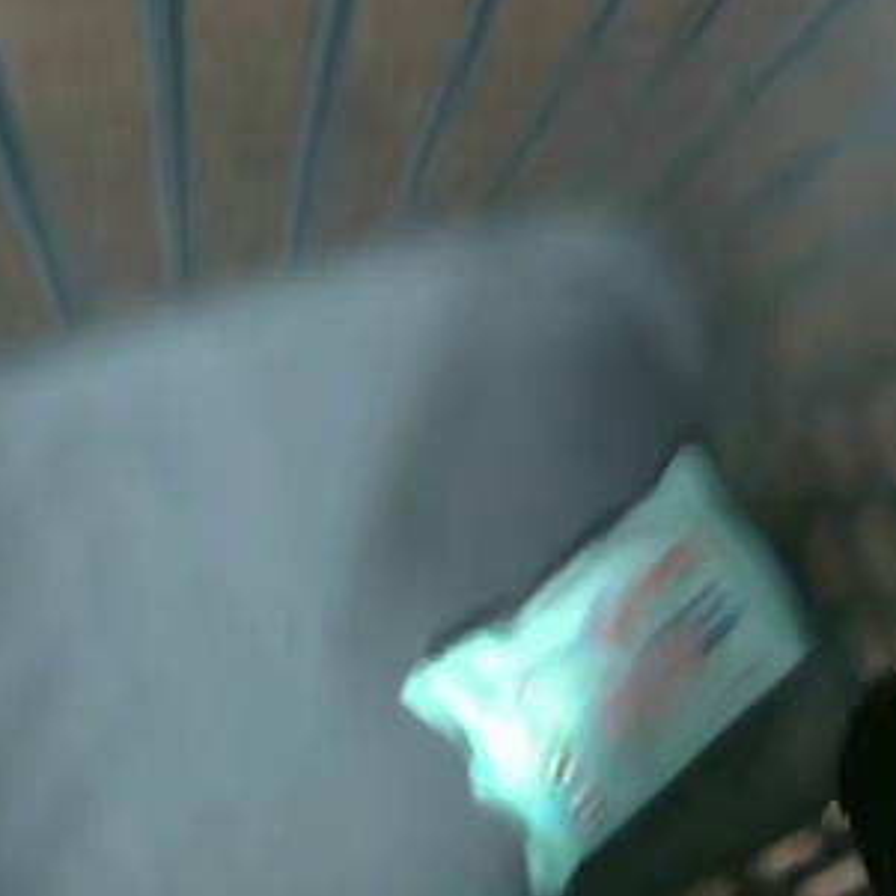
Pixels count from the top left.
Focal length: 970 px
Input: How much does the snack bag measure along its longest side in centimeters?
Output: Maybe 12.5 cm.
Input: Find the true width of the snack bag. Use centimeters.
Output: 7.4 cm
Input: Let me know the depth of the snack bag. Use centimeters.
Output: Estimated at 30.3 cm.
